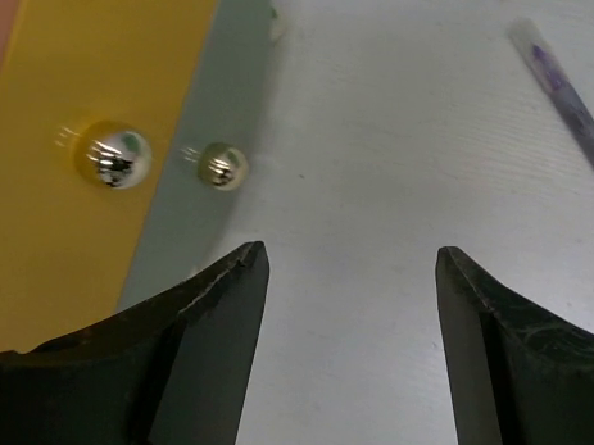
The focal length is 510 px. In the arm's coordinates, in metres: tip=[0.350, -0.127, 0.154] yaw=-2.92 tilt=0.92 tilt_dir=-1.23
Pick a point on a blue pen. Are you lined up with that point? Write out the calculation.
Blue pen: at (526, 40)
Spot straight below the gripper: (397, 236)
Gap right in the picture ≈ 0.071 m
Gap up in the picture ≈ 0.106 m
Picture right, in the arm's axes = (cos(yaw), sin(yaw)) = (cos(-2.92), sin(-2.92)) = (-0.976, -0.220)
Picture up, in the arm's axes = (-sin(yaw), cos(yaw)) = (0.220, -0.976)
Move = gap right * picture right + gap up * picture up = 0.071 * (-0.976, -0.220) + 0.106 * (0.220, -0.976) = (-0.046, -0.119) m
New position = tip + move = (0.350, -0.127) + (-0.046, -0.119) = (0.304, -0.246) m
Length of the move = sqrt((-0.046)^2 + (-0.119)^2) = 0.128 m
Lined up (within 0.02 m)? 0.128 >= 0.02, so no
